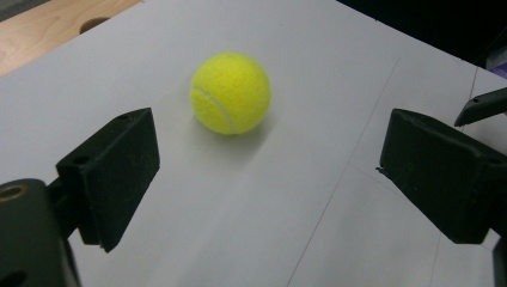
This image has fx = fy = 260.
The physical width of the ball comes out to 62 millimeters.
